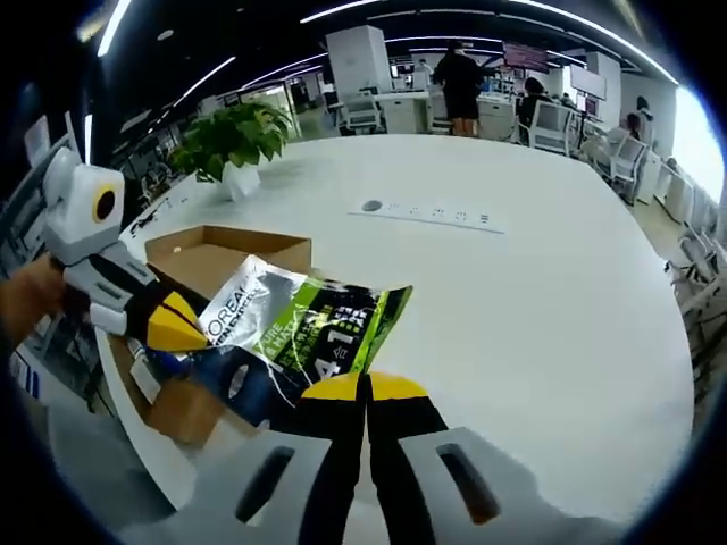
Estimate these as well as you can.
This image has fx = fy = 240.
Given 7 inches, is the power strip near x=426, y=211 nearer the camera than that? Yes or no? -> no
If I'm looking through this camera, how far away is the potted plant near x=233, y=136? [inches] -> 19.7 inches
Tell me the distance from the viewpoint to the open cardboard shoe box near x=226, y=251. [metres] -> 0.389 metres
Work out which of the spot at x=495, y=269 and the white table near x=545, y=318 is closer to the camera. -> the white table near x=545, y=318
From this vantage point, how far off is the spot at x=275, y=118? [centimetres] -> 55.2 centimetres
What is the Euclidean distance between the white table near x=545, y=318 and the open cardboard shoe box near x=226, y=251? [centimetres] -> 50.8 centimetres
